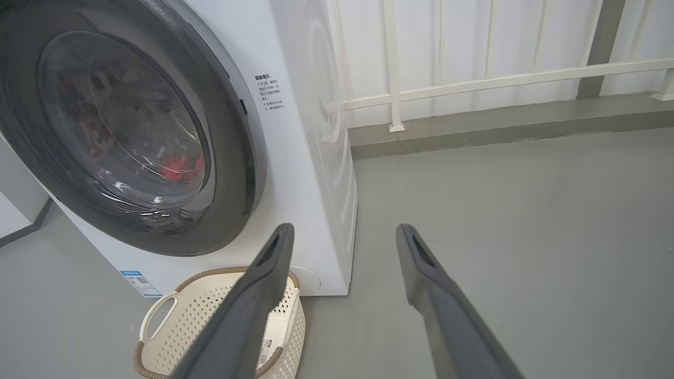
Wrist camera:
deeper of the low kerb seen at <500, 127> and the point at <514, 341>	The low kerb seen at <500, 127>
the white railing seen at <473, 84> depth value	111.0cm
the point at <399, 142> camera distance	115.7cm
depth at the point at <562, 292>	51.1cm
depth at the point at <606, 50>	99.0cm
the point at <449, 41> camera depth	106.6cm
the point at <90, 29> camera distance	30.1cm
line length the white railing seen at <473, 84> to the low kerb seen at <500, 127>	22.9cm
